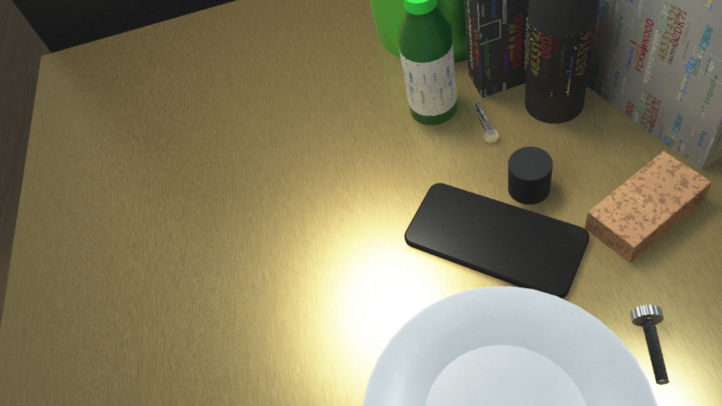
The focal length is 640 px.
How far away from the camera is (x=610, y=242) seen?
56.1 cm

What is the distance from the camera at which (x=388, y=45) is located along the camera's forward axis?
75.5 centimetres

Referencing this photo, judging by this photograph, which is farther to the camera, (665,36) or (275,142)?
(275,142)

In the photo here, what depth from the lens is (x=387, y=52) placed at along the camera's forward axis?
2.507 ft

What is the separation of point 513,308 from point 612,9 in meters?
0.286

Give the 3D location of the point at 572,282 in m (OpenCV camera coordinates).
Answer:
(0.183, 0.069, 0.553)

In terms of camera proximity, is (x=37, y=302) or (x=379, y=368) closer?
(x=379, y=368)

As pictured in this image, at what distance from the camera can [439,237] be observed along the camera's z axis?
59.6 cm

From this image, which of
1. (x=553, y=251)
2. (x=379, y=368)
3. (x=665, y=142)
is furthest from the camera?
(x=665, y=142)

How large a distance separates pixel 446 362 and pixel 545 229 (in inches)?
6.04

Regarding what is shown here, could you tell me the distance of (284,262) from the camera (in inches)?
24.44

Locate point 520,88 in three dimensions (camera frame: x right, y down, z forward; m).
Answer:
(0.173, -0.125, 0.695)

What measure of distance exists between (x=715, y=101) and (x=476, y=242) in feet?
0.758

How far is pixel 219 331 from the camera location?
0.590m

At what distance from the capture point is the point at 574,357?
0.510 m

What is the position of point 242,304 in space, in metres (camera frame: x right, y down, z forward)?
(-0.111, 0.096, 0.602)

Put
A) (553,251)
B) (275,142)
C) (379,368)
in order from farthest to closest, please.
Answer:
(275,142)
(553,251)
(379,368)

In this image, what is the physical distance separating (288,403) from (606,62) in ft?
1.444

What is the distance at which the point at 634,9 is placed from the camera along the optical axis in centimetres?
55.7

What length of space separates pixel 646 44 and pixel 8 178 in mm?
1773

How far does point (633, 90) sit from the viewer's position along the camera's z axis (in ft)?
2.023

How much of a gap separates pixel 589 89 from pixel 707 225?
190 mm
